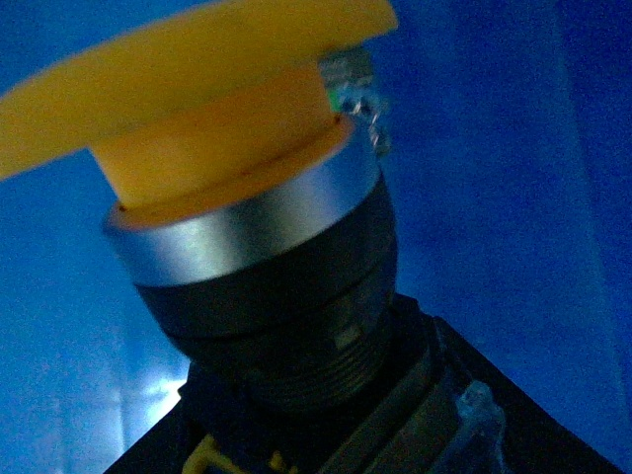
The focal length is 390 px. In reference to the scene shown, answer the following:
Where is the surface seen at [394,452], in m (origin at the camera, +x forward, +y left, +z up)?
(0.061, -0.012, -0.033)

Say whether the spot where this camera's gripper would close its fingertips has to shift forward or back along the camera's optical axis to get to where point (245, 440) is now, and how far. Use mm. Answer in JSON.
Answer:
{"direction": "back", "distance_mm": 38}

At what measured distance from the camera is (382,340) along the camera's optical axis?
0.209 ft

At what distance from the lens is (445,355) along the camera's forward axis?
0.255 feet

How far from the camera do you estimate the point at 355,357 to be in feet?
0.197

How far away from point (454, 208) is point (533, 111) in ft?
0.213

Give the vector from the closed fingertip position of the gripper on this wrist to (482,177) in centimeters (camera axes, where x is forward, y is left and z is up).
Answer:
(7.9, -6.8, 5.2)

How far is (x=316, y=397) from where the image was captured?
0.198 ft

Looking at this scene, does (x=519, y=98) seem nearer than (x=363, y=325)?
No

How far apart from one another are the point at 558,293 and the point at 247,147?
0.170 meters

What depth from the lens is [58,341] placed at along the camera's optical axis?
6.34 inches

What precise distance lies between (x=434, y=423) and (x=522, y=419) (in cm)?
1.4

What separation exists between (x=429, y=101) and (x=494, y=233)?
2.69 inches

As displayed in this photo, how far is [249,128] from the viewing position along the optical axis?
5.3cm

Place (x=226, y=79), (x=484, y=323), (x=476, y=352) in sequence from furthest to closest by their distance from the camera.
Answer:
(x=484, y=323), (x=476, y=352), (x=226, y=79)

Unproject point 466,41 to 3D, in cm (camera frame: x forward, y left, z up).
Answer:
(19.1, -7.4, 9.8)

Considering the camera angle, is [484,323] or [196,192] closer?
[196,192]

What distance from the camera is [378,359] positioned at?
6.3cm

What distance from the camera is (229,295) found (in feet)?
0.178

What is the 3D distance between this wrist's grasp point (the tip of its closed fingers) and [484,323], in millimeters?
94

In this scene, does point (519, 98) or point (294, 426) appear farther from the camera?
point (519, 98)

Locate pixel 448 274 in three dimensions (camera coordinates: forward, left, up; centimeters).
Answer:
(17.0, -5.7, -1.4)

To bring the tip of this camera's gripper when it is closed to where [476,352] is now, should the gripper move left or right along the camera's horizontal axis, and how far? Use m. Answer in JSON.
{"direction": "right", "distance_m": 0.025}

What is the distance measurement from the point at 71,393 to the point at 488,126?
216 millimetres

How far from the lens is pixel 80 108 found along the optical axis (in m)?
0.046

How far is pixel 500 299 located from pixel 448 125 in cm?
8.2

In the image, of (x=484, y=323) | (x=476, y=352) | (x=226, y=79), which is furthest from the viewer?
(x=484, y=323)
